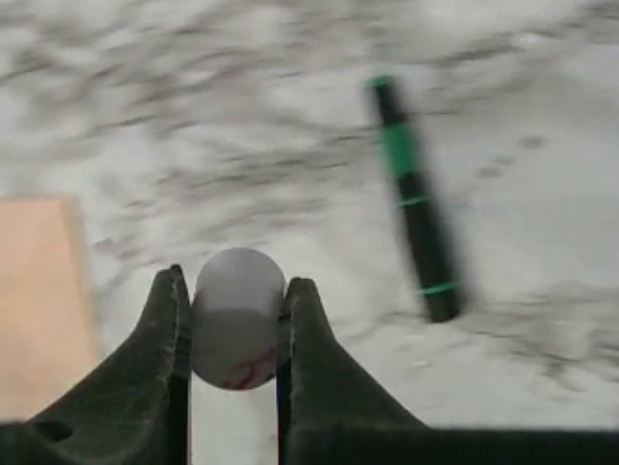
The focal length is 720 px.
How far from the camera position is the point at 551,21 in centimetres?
25.2

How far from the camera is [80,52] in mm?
353

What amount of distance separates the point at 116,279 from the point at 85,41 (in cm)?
12.3

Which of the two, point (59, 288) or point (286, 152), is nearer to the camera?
point (286, 152)

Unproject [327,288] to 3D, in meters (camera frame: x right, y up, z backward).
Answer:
(0.007, -0.024, -0.321)

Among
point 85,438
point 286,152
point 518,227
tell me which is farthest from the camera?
point 286,152

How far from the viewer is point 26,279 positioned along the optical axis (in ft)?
1.343

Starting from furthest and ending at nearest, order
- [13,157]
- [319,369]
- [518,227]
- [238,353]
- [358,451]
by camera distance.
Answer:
[13,157] → [518,227] → [238,353] → [319,369] → [358,451]

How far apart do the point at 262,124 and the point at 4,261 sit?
197mm

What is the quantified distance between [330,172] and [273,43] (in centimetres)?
6.0

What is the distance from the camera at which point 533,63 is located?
25.8 cm

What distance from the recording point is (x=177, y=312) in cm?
12.0

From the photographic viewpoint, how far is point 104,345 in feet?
1.296

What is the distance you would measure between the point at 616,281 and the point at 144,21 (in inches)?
9.06

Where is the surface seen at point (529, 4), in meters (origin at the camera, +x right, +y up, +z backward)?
(0.078, 0.081, -0.254)

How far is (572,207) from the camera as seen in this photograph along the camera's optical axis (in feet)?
0.870

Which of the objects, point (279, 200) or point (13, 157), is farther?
point (13, 157)

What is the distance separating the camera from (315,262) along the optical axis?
1.052ft

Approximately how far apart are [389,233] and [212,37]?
116 mm

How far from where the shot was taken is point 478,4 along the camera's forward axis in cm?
26.2

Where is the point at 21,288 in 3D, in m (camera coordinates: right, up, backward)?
(-0.167, -0.032, -0.414)

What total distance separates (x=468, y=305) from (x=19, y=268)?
259 mm

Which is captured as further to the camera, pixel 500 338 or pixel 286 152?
pixel 286 152
